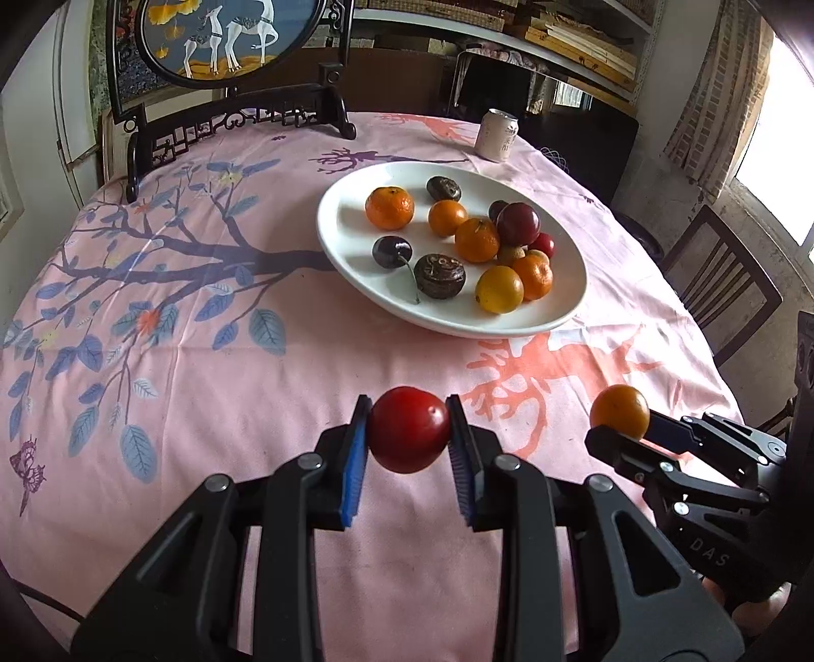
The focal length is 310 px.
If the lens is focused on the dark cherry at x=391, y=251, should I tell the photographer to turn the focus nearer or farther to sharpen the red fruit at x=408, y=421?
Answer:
nearer
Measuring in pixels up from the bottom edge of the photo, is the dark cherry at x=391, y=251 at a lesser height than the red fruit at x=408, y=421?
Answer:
no
